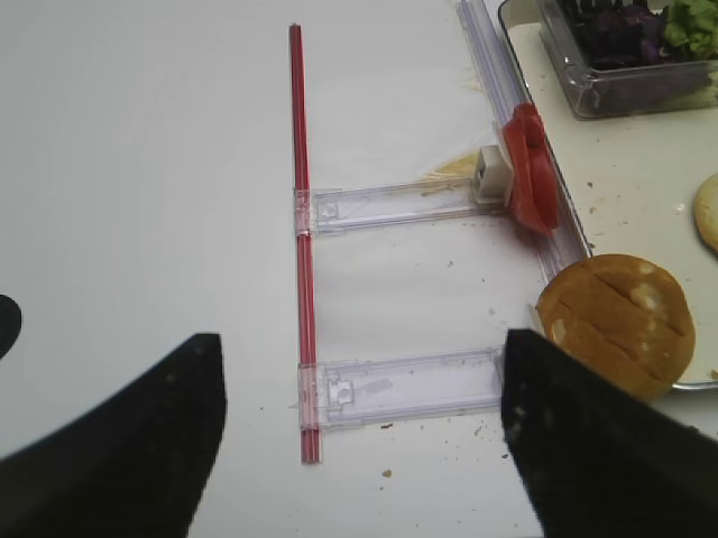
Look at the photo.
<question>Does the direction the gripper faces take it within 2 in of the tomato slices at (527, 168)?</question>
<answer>Nope.</answer>
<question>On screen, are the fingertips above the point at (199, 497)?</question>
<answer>Yep.</answer>
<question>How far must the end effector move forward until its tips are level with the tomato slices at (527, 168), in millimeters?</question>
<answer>Around 238 mm to go.</answer>
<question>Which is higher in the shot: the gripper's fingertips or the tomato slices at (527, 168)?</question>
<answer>The tomato slices at (527, 168) is higher in the shot.</answer>
